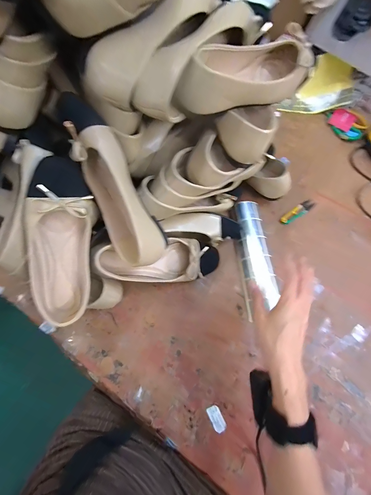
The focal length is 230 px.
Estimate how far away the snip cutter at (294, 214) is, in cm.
52.6
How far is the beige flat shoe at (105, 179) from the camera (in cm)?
33.0
